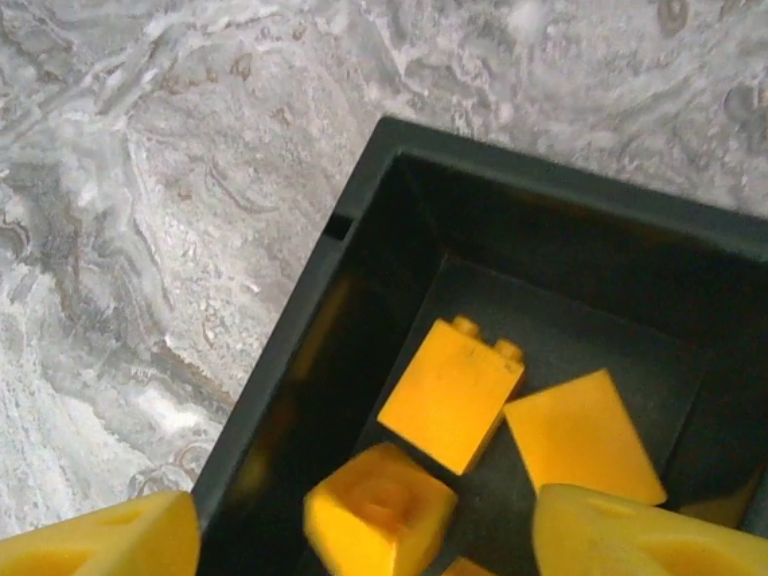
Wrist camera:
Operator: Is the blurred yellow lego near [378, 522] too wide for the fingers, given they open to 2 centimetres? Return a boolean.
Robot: True
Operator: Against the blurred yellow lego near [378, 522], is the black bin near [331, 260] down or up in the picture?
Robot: Up.
